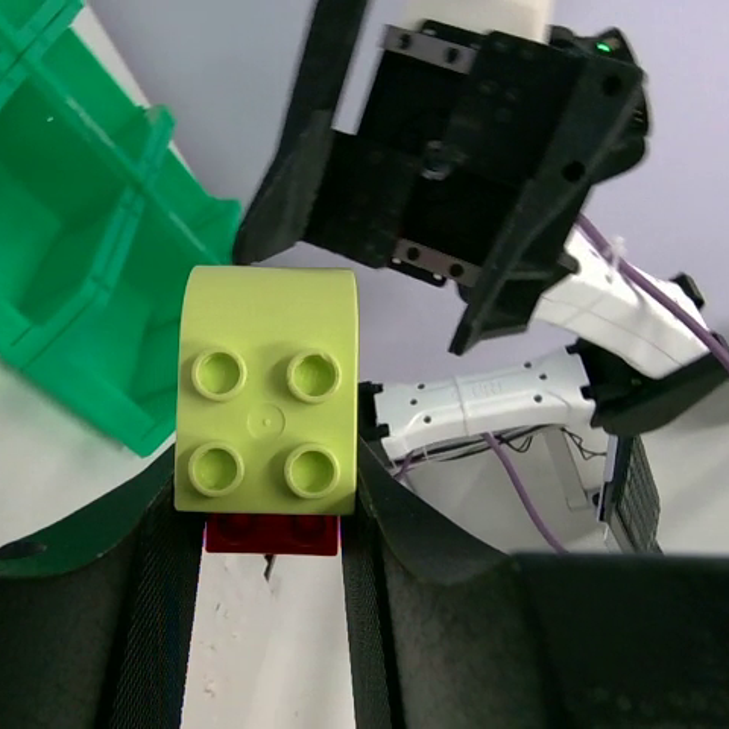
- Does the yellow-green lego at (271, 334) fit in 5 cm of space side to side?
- yes
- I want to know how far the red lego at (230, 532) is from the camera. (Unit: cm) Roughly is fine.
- The camera is 11 cm from the red lego at (230, 532).
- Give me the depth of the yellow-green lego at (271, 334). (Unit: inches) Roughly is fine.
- 4 in from the camera.
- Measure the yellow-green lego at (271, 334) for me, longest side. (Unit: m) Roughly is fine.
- 0.04 m, roughly.
